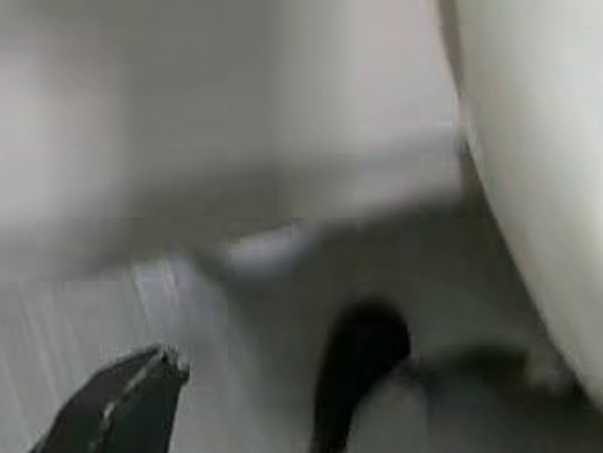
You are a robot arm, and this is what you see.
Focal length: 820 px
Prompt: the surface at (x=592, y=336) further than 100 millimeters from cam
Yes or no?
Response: Yes

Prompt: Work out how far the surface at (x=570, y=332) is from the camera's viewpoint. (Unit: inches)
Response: It's 7.3 inches away.

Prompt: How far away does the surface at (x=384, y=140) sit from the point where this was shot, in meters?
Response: It's 0.206 meters away.

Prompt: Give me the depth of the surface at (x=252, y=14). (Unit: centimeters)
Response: About 19.8 centimeters.

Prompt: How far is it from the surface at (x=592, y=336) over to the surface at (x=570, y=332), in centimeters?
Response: ~0.5 centimeters

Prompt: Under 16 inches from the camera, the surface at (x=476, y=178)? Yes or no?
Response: Yes

